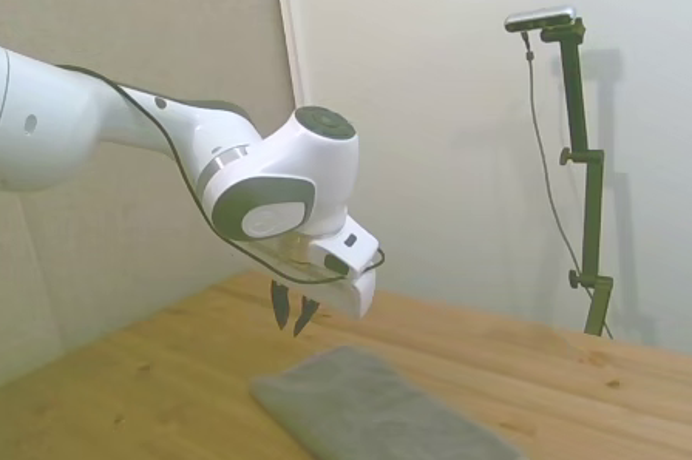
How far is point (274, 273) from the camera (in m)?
0.791
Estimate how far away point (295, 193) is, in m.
0.621
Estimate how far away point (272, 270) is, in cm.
78.9
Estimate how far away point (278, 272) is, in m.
0.785
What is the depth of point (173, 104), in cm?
64.7
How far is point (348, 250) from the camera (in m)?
0.712
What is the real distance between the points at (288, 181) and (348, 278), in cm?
16.4
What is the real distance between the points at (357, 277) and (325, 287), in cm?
6.9
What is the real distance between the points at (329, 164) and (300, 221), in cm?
6.9
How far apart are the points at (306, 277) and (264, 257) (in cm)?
6.2
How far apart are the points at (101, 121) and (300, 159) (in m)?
0.195
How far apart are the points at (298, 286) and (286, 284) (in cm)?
2.8
